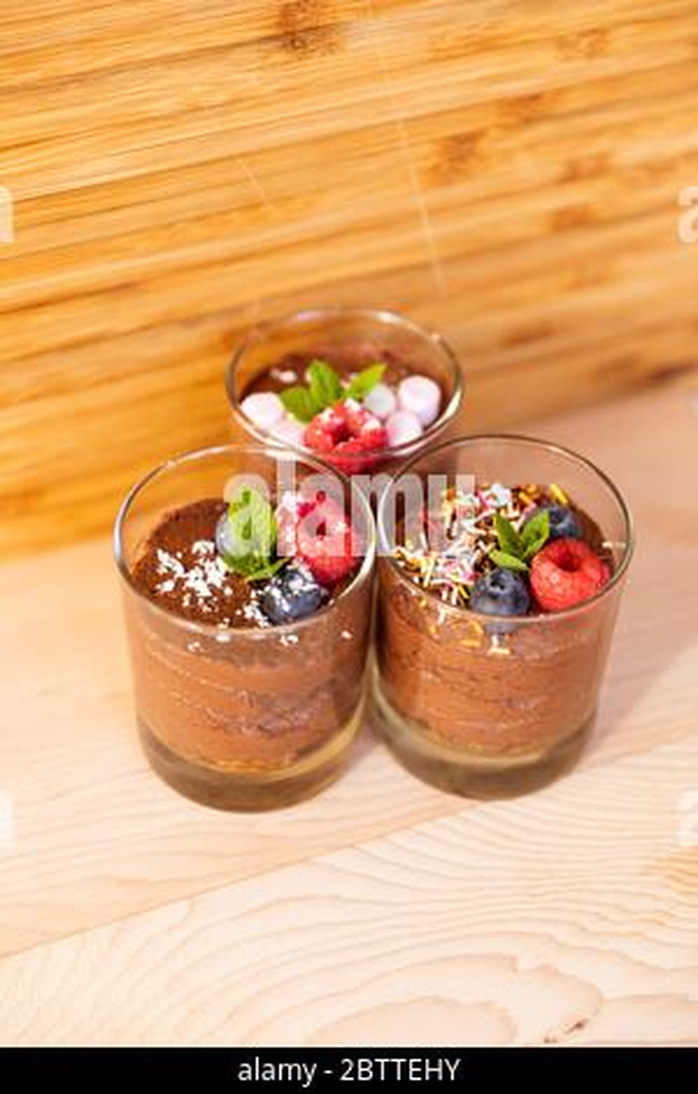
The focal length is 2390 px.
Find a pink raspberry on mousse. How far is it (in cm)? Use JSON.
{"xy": [347, 436], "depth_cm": 74.9}
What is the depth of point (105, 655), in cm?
78.2
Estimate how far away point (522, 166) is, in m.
0.782
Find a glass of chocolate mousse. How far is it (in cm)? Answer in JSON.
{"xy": [245, 622], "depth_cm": 69.2}
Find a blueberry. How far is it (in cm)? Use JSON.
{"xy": [291, 594], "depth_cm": 69.2}
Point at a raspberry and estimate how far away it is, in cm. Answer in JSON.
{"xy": [319, 536], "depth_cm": 70.4}
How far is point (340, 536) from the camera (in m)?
0.704
